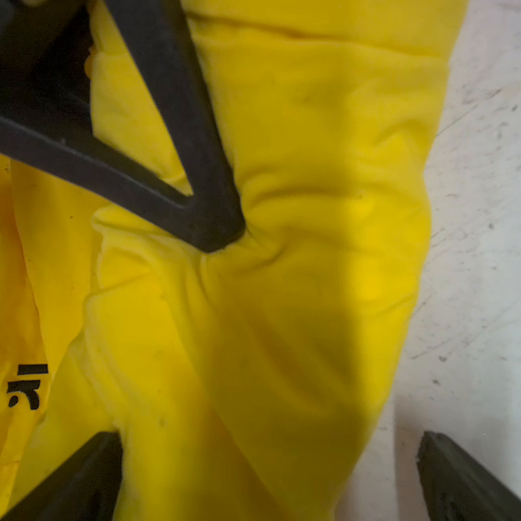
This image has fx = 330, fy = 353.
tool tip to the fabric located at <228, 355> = 31 mm
